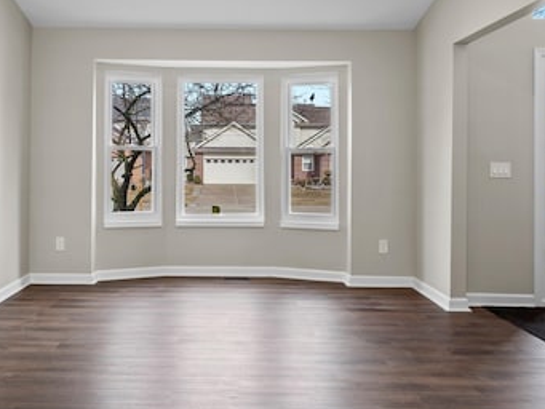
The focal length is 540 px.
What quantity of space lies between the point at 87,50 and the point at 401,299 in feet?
12.4

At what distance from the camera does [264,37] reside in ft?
17.2

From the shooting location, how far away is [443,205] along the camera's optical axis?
4.72 meters

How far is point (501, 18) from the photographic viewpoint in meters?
3.73

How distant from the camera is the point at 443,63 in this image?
4676 mm

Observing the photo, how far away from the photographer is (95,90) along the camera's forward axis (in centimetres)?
515

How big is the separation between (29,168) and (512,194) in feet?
14.4

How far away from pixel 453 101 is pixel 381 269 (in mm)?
1813

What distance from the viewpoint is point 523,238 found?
4891 millimetres

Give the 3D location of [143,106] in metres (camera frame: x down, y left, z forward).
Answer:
(-1.06, 1.39, 5.65)

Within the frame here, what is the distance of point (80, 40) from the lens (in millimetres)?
5067

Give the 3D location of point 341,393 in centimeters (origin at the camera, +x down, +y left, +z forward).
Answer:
(95, -34, 285)

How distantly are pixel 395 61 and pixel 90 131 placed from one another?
3.07 m

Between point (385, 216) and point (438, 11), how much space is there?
195 centimetres

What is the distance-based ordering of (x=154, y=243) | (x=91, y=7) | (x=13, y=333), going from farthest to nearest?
(x=154, y=243)
(x=91, y=7)
(x=13, y=333)

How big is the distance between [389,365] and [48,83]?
395cm

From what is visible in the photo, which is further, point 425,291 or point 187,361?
point 425,291

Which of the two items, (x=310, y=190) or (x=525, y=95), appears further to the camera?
(x=310, y=190)

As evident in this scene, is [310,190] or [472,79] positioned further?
[310,190]

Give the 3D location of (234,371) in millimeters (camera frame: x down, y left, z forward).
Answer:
(935, 224, 3103)

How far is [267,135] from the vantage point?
19.1ft

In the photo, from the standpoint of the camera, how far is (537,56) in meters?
4.80

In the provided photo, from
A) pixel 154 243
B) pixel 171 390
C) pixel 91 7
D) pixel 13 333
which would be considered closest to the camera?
pixel 171 390
